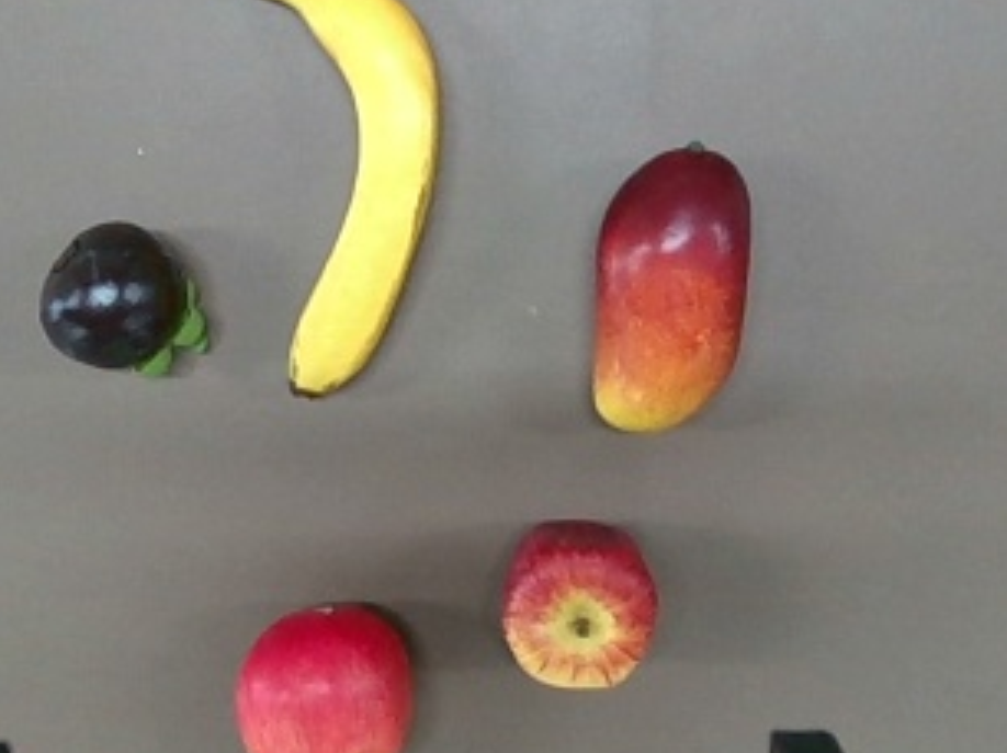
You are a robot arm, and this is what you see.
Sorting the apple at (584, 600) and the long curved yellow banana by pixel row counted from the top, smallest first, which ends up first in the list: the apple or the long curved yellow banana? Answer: The long curved yellow banana.
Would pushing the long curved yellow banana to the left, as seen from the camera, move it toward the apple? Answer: No.
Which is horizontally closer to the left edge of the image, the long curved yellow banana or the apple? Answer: The long curved yellow banana.
